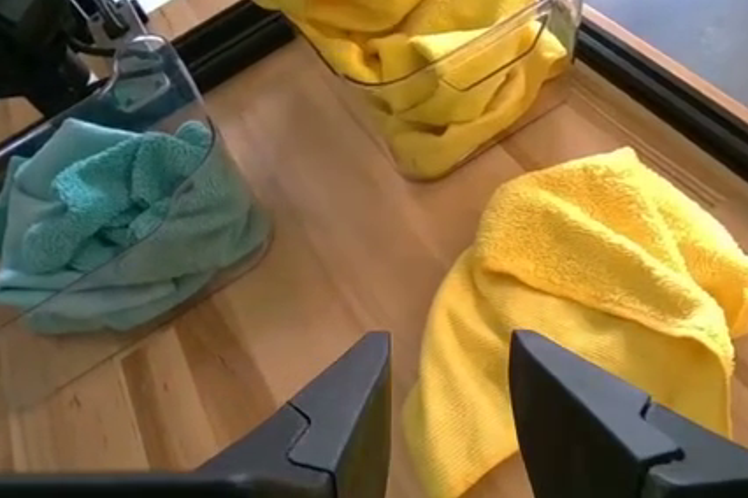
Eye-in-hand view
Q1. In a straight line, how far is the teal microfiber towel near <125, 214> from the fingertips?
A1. About 13 in.

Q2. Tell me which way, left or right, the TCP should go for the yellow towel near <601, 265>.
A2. From what I can see, right.

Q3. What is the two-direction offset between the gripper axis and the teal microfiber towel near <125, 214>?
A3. The gripper should go 7 in to the left and 2 in down.

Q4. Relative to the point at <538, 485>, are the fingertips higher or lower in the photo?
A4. In the photo, the fingertips appear higher than the point at <538, 485>.

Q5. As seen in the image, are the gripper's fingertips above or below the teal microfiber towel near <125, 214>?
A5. The gripper's fingertips appear below the teal microfiber towel near <125, 214> in the image.

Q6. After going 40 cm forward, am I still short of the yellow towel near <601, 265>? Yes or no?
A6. No.

